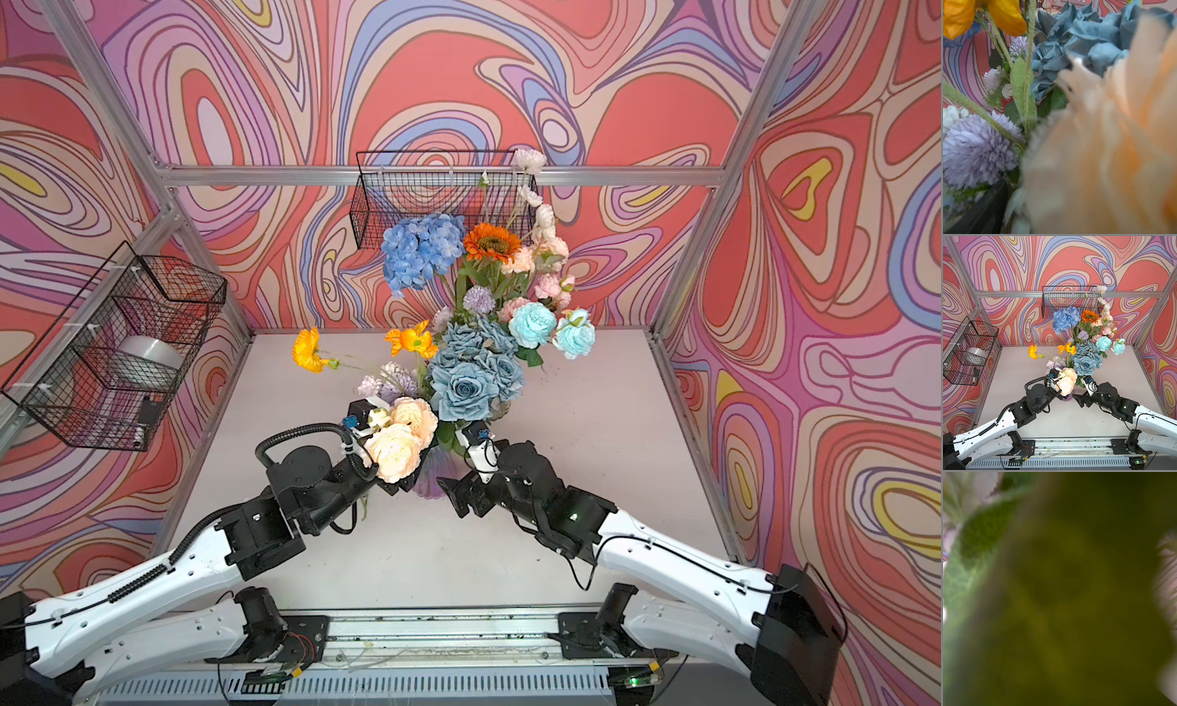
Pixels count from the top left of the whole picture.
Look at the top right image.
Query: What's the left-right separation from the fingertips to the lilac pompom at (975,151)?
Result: 2.5 in left
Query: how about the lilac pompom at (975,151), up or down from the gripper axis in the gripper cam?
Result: Up
